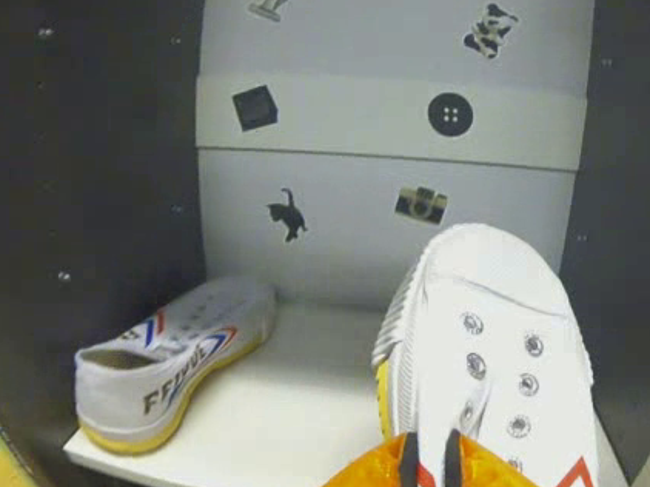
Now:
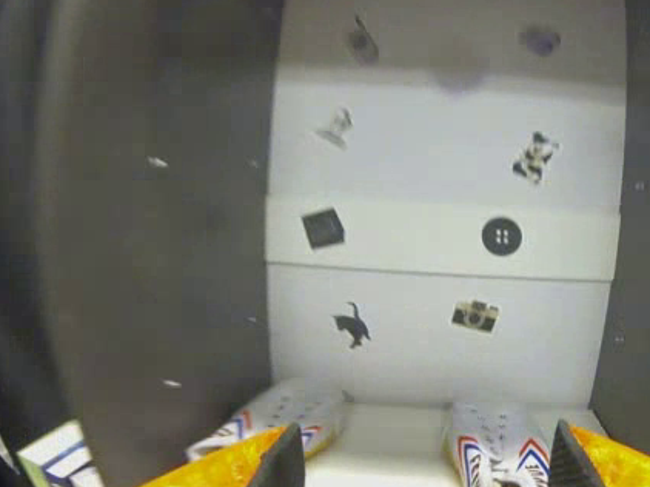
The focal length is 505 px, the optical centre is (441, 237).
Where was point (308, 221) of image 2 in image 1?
[239, 100]
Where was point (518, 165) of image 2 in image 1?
[470, 39]
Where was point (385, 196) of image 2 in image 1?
[323, 73]
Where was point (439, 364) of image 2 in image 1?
[382, 259]
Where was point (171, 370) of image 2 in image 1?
[66, 263]
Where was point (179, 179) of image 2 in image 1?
[81, 56]
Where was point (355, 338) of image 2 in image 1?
[290, 229]
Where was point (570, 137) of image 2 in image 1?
[531, 12]
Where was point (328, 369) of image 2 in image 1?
[262, 263]
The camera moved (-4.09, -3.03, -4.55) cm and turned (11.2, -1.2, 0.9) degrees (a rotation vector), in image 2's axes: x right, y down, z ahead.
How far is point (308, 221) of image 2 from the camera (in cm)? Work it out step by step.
Match in image 1: (239, 100)
Lens distortion: too large to triangulate
Depth by eye ≈ 46.7 cm
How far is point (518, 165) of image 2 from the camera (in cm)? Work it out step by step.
Match in image 1: (470, 39)
Lens distortion: too large to triangulate
Depth by eye ≈ 46.6 cm
